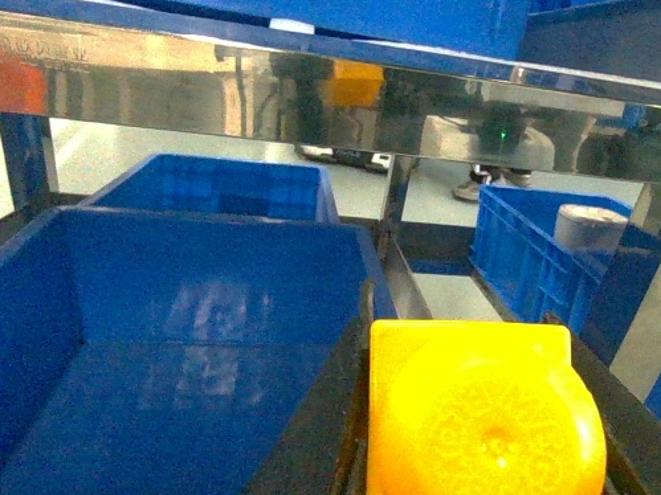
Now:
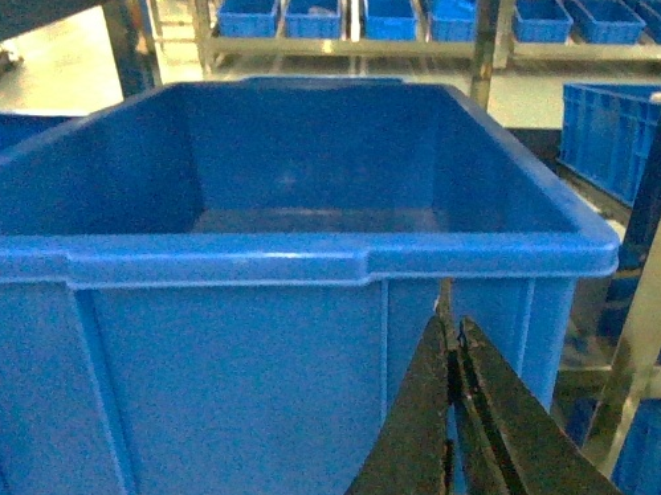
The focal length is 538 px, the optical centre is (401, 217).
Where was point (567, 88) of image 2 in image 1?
[482, 193]
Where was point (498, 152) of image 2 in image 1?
hidden
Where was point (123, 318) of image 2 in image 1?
out of view
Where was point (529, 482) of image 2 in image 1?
on the gripper
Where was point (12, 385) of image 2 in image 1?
out of view
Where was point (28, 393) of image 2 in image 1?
out of view
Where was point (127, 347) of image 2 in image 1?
out of view
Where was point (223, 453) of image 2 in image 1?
out of view
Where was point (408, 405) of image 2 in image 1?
on the gripper
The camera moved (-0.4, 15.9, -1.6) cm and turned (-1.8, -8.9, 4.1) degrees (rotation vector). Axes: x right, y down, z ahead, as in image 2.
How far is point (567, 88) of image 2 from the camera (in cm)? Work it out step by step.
In image 1: (482, 193)
Lens distortion: small
Corrected for the turn = (482, 193) rotated by (1.8, 8.9, -4.1) degrees = (568, 166)
Disparity in y = 166 - 88 = 78 px
Pixels from centre = 166 - 217 = -51 px
Depth = (focal length × move down - pixels from centre × move ahead) / disparity = (538 × 15.9 - (-51) × (-1.6)) / 78 = (8554.2 - 81.6) / 78 = 8472.6 / 78 = 108.6 cm
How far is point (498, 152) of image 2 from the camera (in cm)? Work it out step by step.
In image 1: hidden, so can't triangulate
Estimated depth ≈ 40.0 cm
